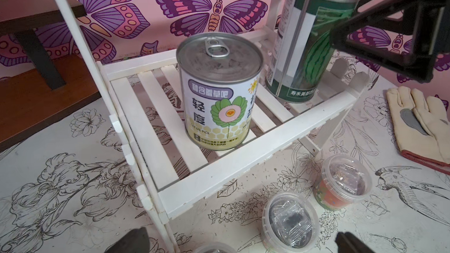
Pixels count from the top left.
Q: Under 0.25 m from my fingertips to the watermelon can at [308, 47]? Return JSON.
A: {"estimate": true}
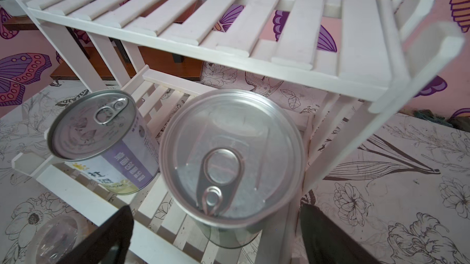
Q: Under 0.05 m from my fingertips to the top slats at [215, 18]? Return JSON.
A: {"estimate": false}
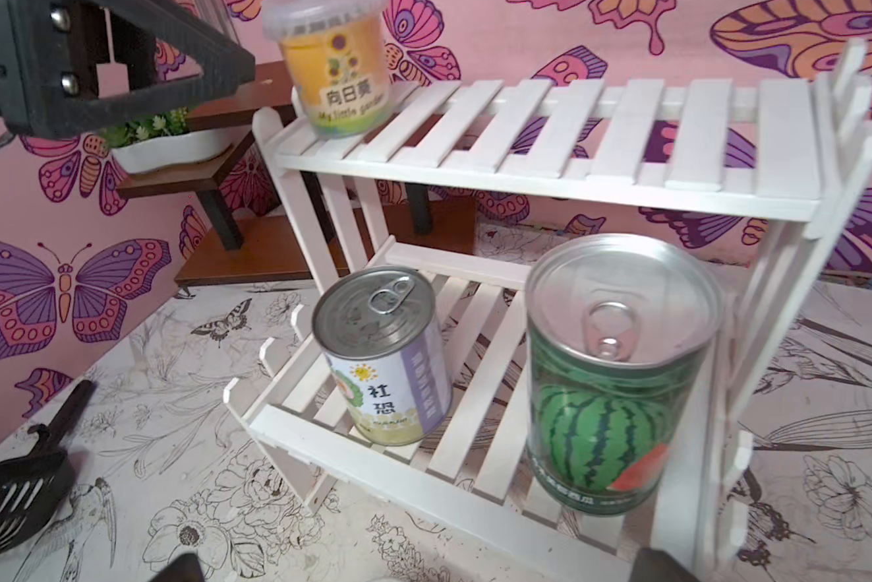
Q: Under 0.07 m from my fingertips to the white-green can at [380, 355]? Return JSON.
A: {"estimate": false}
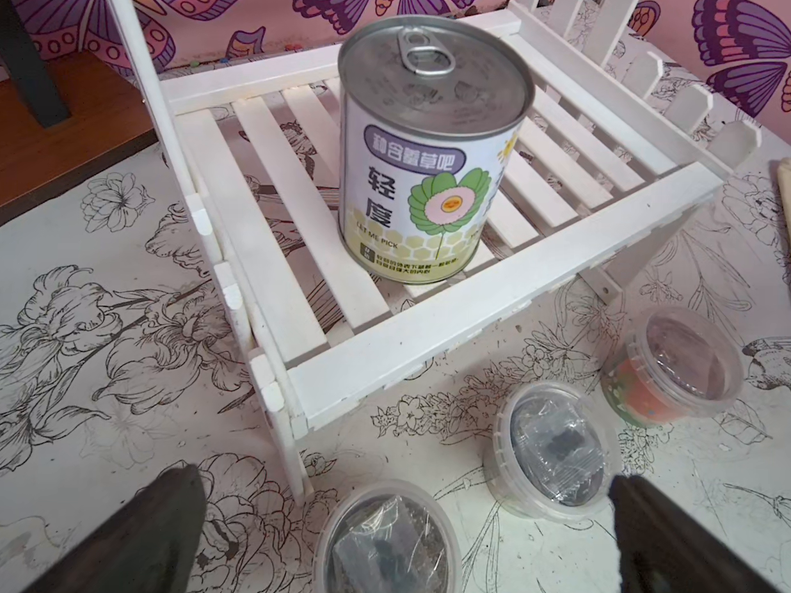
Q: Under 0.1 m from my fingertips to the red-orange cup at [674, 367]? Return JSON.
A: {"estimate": false}
